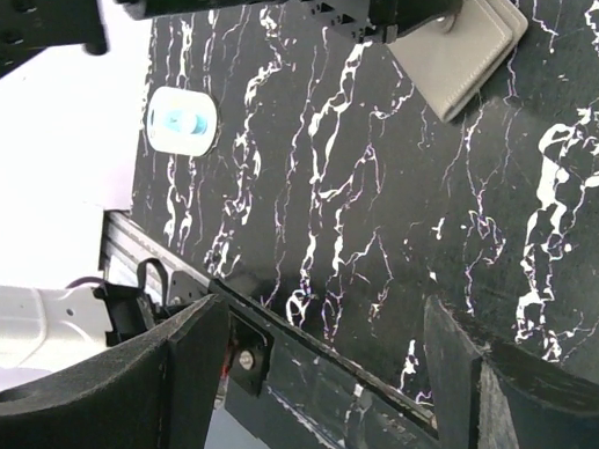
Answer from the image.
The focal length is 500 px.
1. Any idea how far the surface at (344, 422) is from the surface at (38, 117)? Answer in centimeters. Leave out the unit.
55
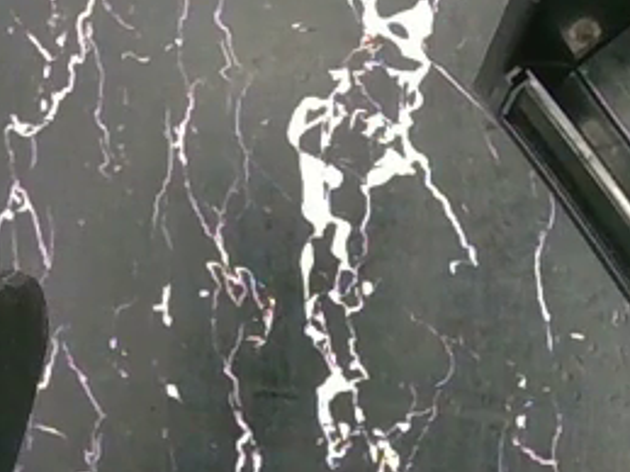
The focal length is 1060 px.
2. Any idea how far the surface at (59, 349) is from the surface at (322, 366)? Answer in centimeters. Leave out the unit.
13
